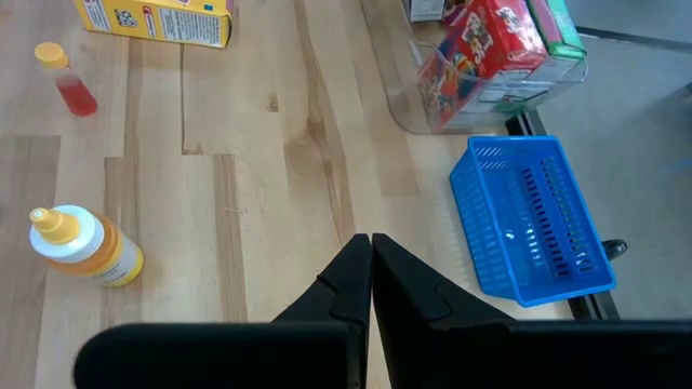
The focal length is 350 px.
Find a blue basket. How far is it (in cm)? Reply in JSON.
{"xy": [542, 265], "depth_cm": 36.2}
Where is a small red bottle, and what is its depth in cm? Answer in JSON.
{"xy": [78, 97], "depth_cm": 27.2}
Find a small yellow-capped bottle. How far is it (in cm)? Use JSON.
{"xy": [88, 249], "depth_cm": 17.8}
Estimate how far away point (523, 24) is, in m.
0.290
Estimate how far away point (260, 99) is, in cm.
34.2
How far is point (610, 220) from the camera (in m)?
1.369
